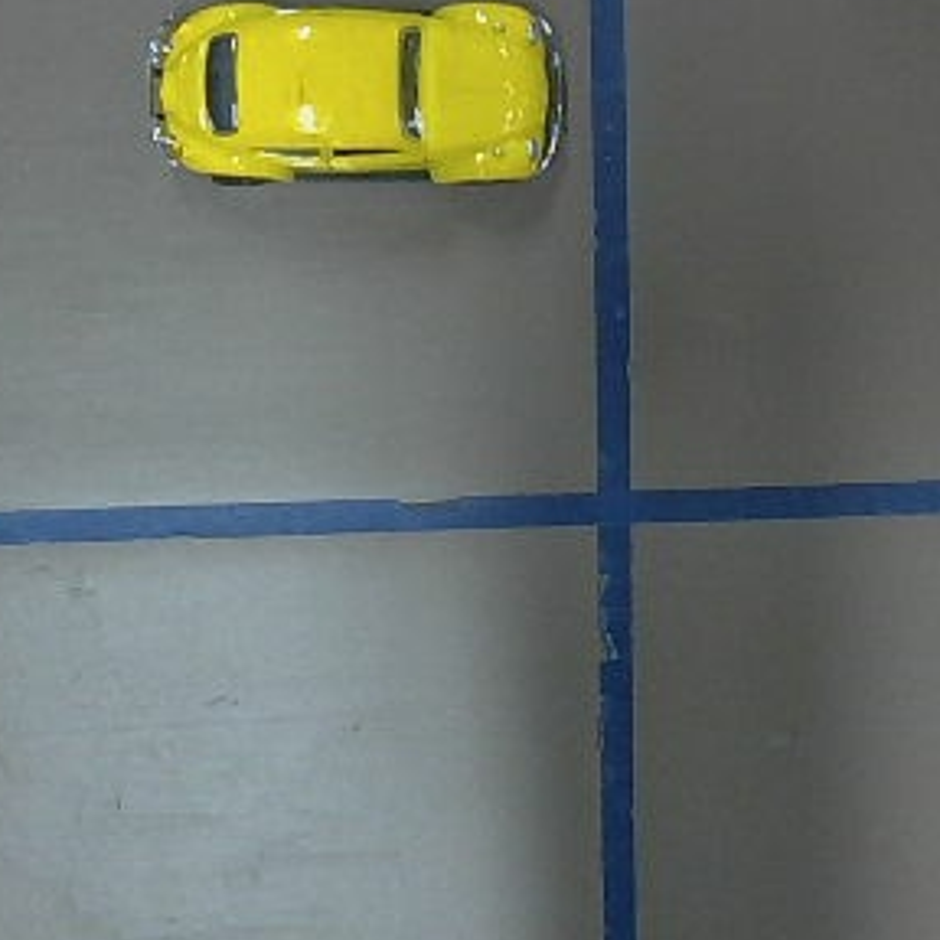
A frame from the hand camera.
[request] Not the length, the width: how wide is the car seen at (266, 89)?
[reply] about 4 centimeters
